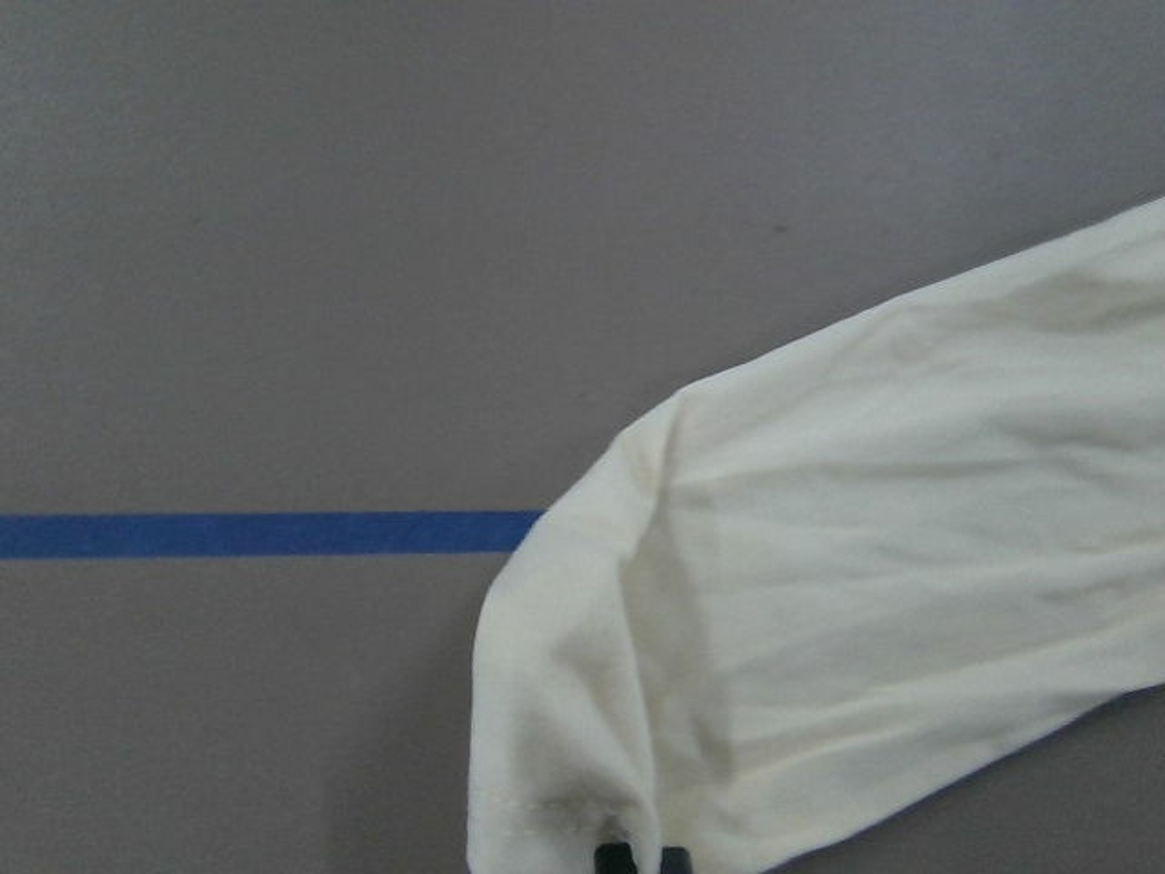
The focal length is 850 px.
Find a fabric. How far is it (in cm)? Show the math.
Pixel: (863, 563)
Edges: (746, 364), (926, 792)
Span in the image = √((926 − 746)² + (792 − 364)²) = 464 px
True span ≈ 10.7 cm
Distance from the camera = focal length × true span / span in the image = 850 × 10.7 / 464 = 19.6 cm
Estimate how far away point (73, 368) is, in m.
0.200
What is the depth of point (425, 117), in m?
0.224
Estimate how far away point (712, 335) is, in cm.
21.6
